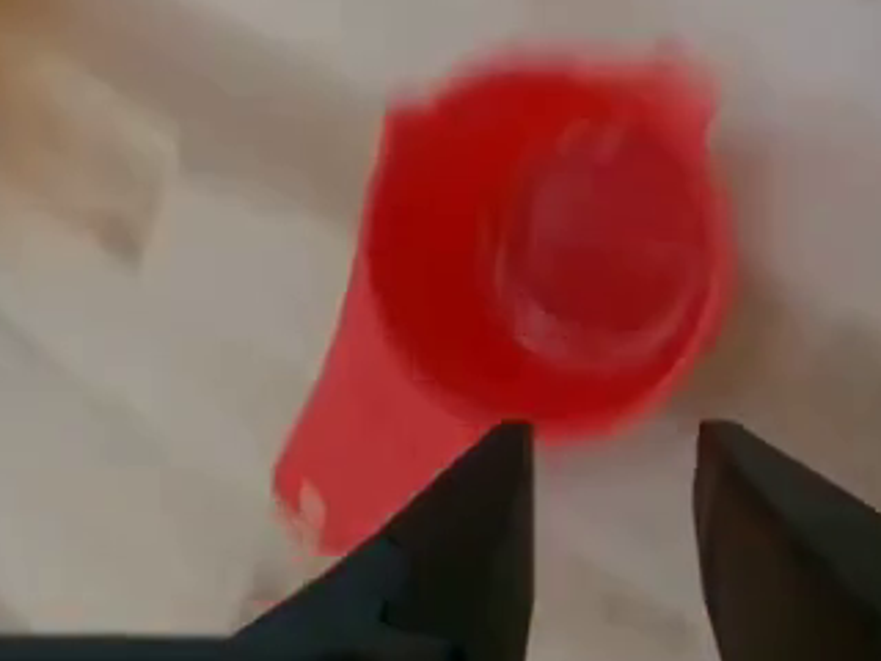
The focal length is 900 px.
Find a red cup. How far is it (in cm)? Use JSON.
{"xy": [538, 293], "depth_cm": 22.7}
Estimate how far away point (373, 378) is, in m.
0.199
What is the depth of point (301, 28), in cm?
25.2
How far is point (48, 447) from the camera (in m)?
0.301
